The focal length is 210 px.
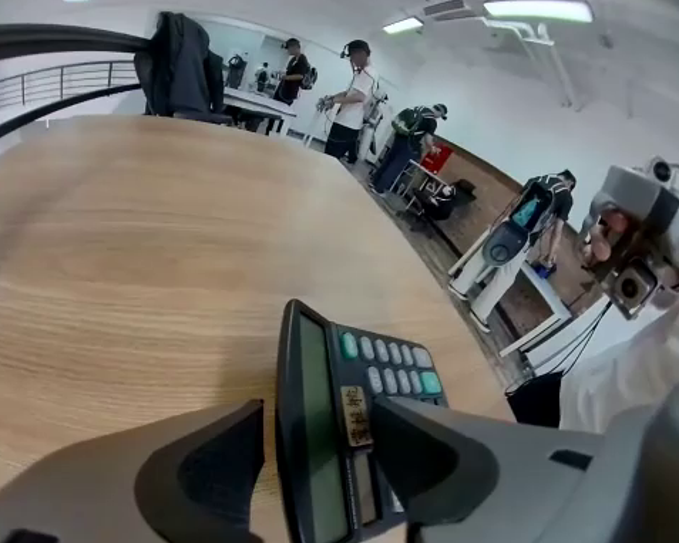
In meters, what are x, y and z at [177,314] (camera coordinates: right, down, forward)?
(-0.108, 0.027, 0.119)

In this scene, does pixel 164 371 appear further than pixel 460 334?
No

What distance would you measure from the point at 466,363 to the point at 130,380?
0.309 metres

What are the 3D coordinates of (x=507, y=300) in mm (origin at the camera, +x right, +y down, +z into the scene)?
(2204, 327, 2461)

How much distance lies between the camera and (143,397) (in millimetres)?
76

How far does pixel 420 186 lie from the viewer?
364.9cm

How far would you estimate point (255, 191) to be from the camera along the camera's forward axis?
0.930ft

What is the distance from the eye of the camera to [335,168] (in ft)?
1.827

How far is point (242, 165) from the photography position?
0.330 m

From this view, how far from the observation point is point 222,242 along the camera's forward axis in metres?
0.186

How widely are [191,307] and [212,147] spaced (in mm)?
367

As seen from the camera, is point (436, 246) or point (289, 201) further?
point (436, 246)

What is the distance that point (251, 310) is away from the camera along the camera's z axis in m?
0.151

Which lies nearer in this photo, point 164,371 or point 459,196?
point 164,371

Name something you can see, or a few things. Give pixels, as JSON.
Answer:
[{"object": "calculator", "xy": [387, 371]}]

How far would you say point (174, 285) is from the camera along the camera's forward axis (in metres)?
0.132

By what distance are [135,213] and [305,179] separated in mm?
297

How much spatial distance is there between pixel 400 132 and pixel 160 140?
3.381 m
